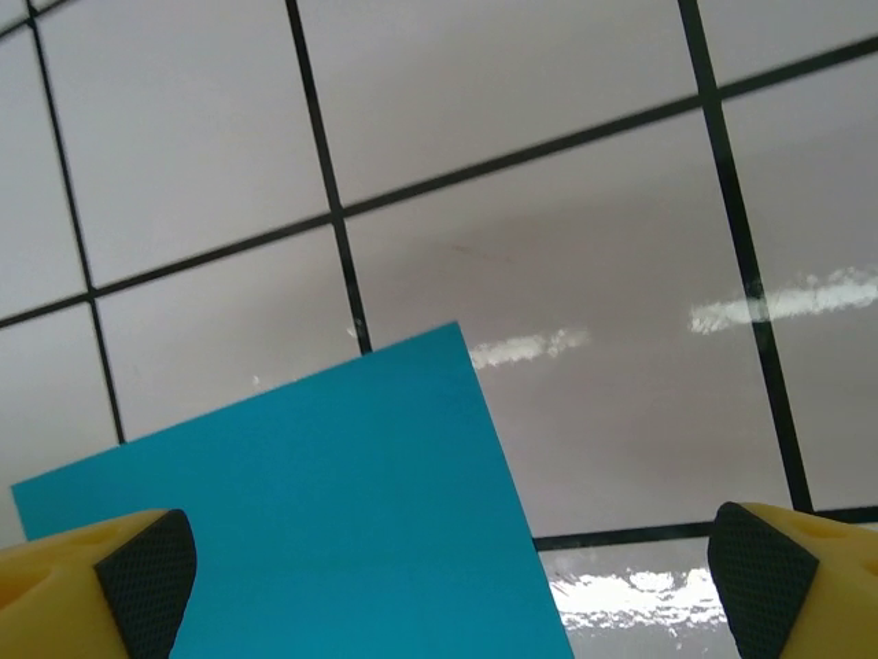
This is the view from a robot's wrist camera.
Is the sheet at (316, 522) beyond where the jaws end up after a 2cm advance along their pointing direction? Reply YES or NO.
YES
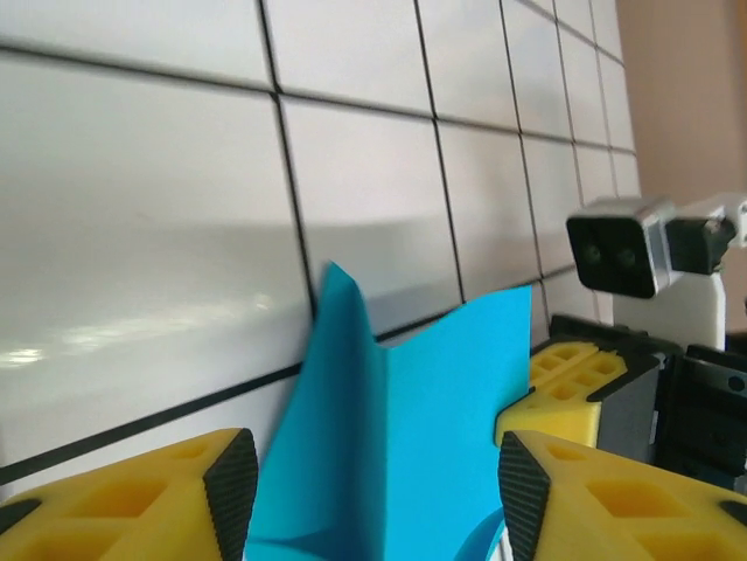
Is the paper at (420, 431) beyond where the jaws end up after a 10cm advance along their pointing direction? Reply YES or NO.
NO
